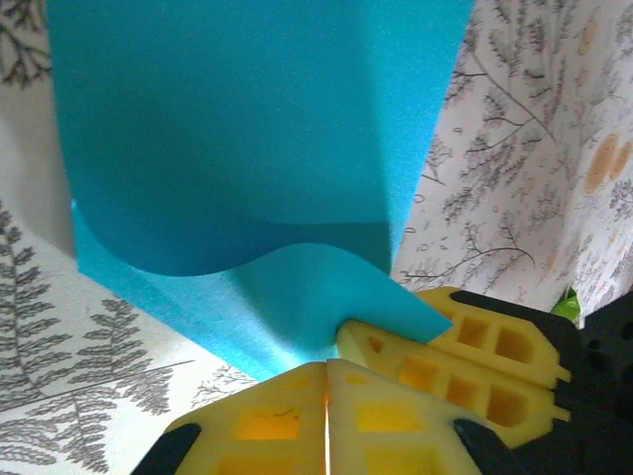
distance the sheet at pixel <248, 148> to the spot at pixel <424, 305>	63 millimetres
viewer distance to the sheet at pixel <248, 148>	87 millimetres
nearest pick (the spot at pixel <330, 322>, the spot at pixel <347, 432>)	The spot at pixel <347, 432>
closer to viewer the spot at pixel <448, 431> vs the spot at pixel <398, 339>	The spot at pixel <448, 431>
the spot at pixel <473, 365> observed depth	109 millimetres
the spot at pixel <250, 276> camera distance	98 millimetres
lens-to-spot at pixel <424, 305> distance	107 millimetres
